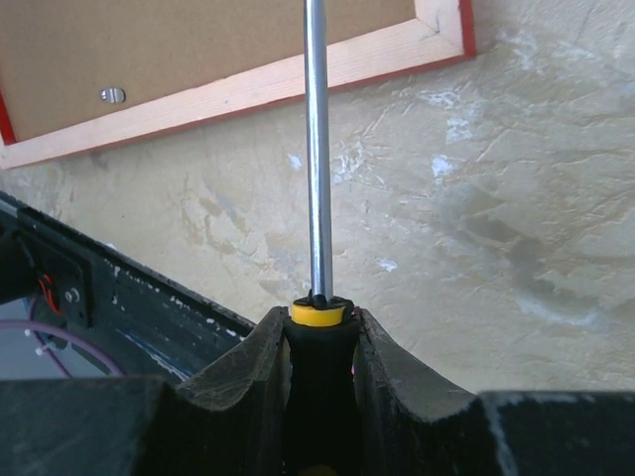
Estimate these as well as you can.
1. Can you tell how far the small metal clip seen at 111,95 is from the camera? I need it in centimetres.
About 28.0 cm.
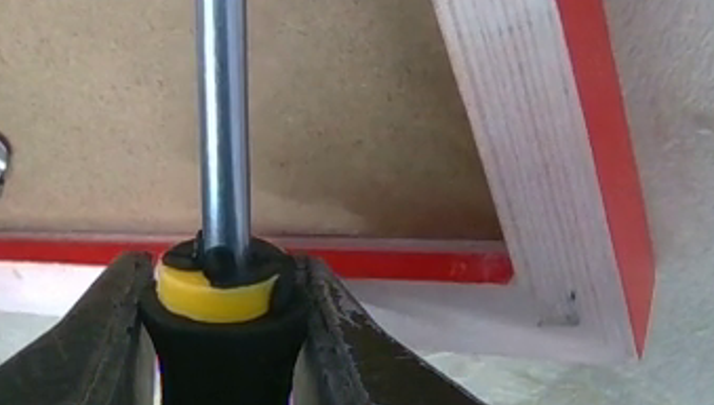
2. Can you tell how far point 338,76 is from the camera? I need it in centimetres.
About 14.3 cm.
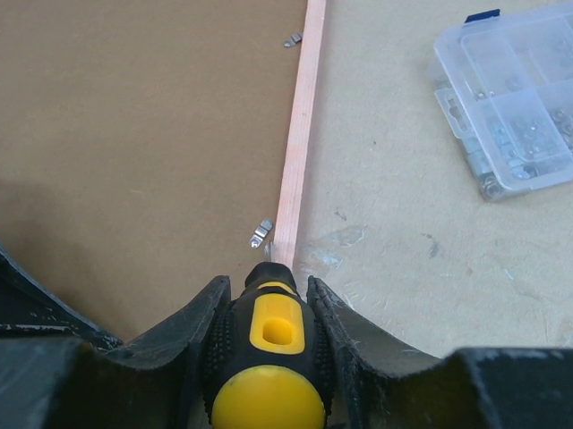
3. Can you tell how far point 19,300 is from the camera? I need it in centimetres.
About 19.5 cm.
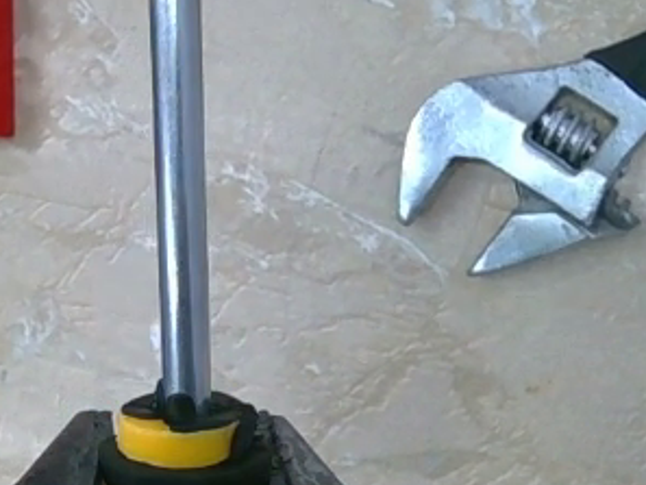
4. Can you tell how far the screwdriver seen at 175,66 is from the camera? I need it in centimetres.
About 11.7 cm.
